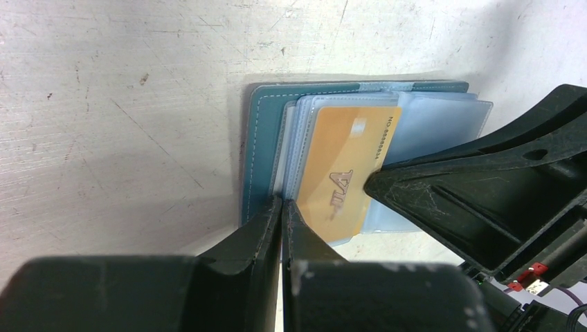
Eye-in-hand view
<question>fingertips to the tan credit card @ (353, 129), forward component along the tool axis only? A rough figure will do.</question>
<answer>The tan credit card @ (353, 129): 3cm.</answer>
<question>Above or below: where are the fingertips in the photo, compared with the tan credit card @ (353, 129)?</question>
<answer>The fingertips appear below the tan credit card @ (353, 129) in the photo.</answer>
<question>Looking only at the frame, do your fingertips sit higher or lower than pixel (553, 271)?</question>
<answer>The fingertips are higher in the frame.</answer>
